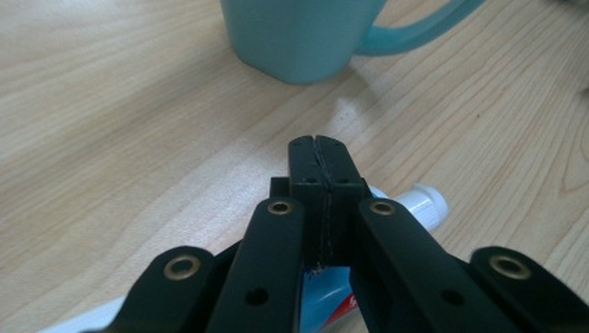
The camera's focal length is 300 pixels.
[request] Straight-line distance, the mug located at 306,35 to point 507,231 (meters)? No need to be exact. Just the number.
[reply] 0.13
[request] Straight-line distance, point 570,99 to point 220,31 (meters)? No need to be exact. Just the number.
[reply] 0.21
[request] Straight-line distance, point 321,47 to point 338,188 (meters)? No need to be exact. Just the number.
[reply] 0.07
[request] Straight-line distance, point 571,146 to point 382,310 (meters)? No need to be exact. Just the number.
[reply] 0.18
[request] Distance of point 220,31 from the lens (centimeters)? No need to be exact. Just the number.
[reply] 16
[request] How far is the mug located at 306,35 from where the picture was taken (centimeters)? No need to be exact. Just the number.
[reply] 12
